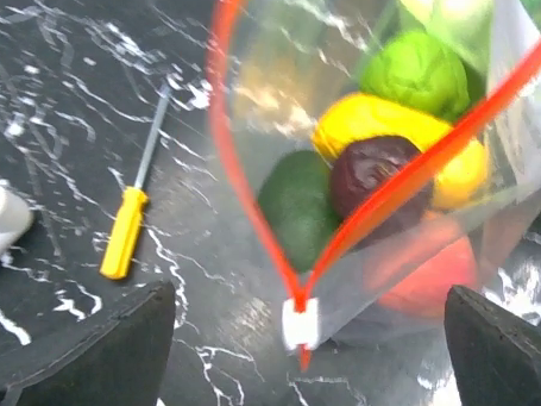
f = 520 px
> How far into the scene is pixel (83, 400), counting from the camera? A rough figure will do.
93mm.
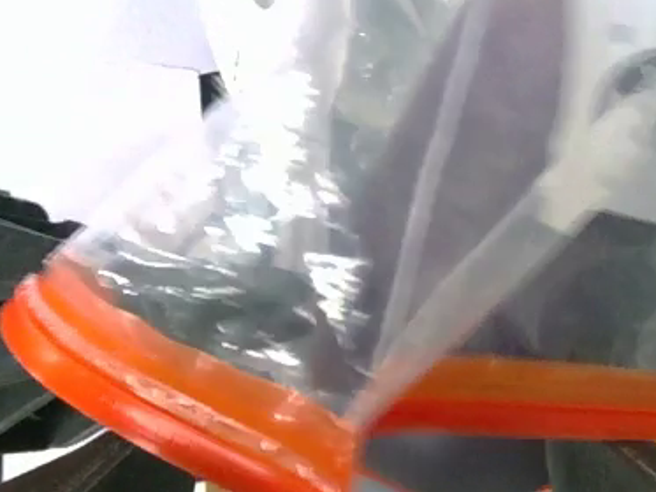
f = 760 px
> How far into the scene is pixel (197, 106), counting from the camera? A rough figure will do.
713mm.
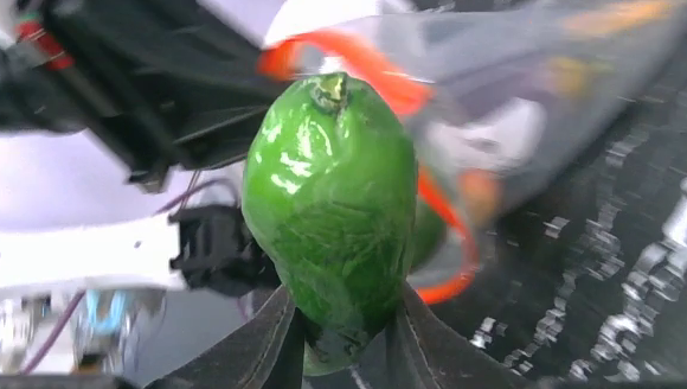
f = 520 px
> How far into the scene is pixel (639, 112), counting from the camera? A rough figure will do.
346mm.
